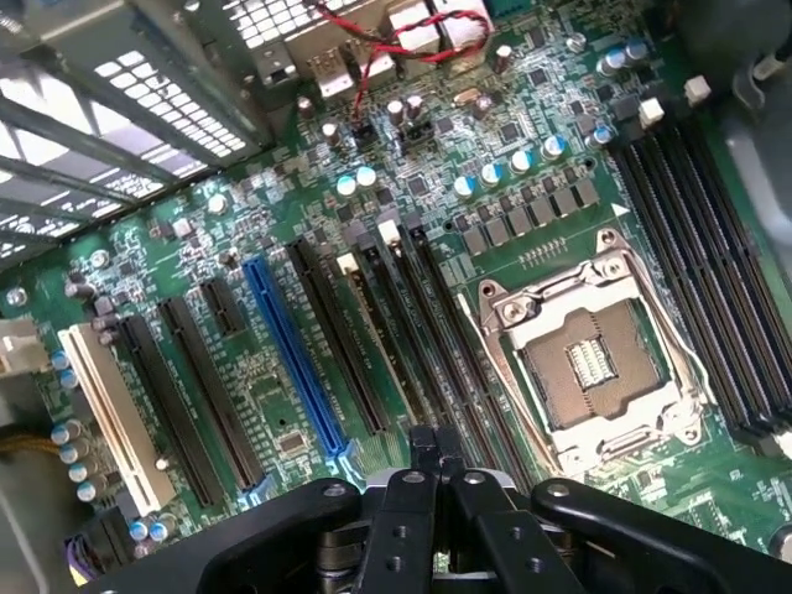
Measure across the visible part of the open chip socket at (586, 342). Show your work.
Real size ~ 8.3 cm
Opposite edges: (553, 276), (639, 448)
Size in the image = sqrt((639 - 553)**2 + (448 - 276)**2) = 192 px
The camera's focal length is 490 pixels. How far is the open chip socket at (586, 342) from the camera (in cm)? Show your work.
Depth = focal length * real size / size in the image = 490 * 8.3 / 192 = 21.2 cm
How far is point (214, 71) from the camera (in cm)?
15.5
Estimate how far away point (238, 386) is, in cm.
21.7
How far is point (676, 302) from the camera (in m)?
0.21
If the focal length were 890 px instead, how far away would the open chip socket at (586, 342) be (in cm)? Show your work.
Depth = focal length * real size / size in the image = 890 * 8.3 / 192 = 38.5 cm
